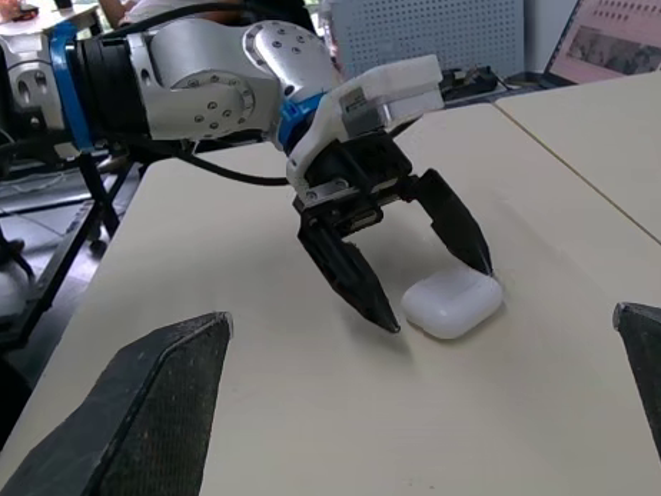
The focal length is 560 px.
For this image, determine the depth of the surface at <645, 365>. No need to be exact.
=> roughly 9 cm
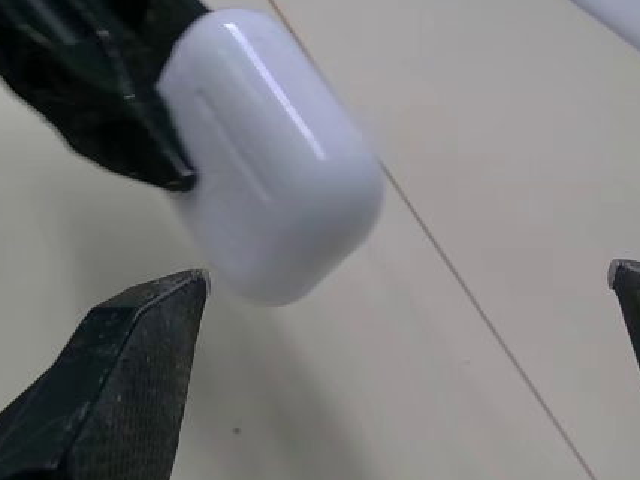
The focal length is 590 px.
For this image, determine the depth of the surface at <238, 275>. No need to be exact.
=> roughly 11 cm
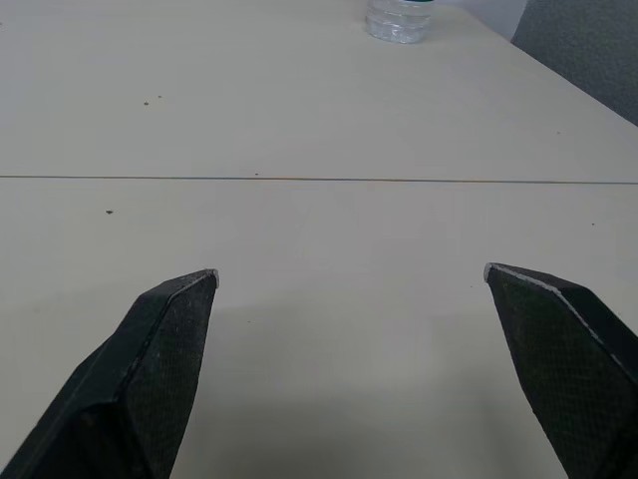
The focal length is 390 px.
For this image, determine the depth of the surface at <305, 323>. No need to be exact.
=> roughly 13 cm
